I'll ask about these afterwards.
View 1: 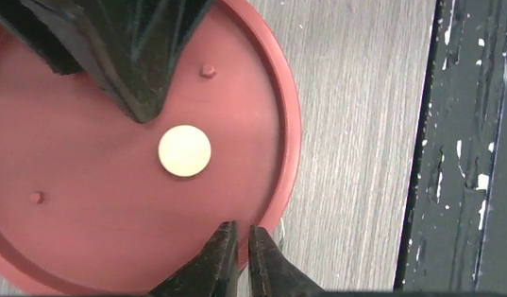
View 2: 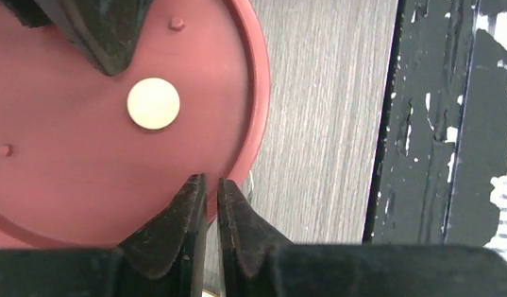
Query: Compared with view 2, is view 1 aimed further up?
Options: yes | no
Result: yes
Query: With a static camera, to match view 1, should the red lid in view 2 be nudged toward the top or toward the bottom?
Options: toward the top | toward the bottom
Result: toward the bottom
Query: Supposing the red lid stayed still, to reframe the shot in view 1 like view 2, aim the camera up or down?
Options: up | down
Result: down
